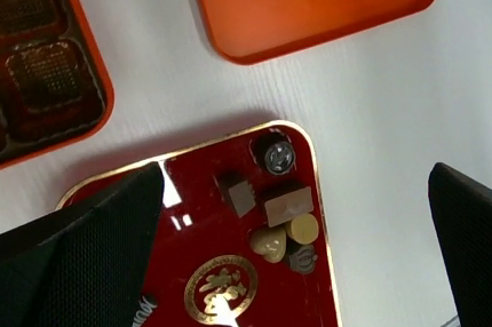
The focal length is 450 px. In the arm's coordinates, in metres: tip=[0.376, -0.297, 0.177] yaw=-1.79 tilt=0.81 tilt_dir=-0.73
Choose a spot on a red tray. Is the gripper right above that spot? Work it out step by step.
Red tray: at (287, 320)
Where the gripper would land: (185, 103)
Gap right in the image ~ 0.075 m
Gap up in the image ~ -0.183 m
Image right, in the arm's axes = (cos(yaw), sin(yaw)) = (cos(-1.79), sin(-1.79)) = (-0.217, -0.976)
Image up, in the arm's axes = (-sin(yaw), cos(yaw)) = (0.976, -0.217)
Move = gap right * image right + gap up * image up = 0.075 * (-0.217, -0.976) + (-0.183) * (0.976, -0.217) = (-0.195, -0.033) m
Goal = tip + move = (0.376, -0.297) + (-0.195, -0.033) = (0.181, -0.330) m
Distance to move = sqrt((-0.195)**2 + (-0.033)**2) = 0.198 m
Lined up (within 0.02 m)? 0.198 >= 0.02, so no
